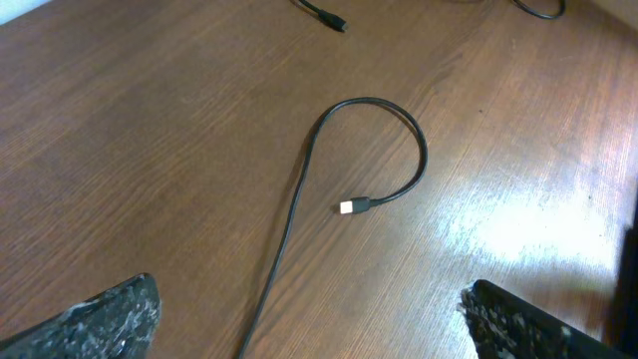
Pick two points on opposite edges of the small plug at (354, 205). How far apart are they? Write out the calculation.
Actual span ≈ 3.2 cm
Edges: (340, 205), (370, 205)
Span in the image = 370 - 340 = 30 px
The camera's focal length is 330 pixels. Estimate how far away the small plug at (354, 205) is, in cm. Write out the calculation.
Distance = focal length * actual span / span in the image = 330 * 3.2 / 30 = 35.2 cm
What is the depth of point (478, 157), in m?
0.41
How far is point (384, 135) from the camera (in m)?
0.39
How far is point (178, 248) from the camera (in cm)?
29.3
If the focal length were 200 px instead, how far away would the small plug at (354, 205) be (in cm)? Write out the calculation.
Distance = focal length * actual span / span in the image = 200 * 3.2 / 30 = 21.3 cm
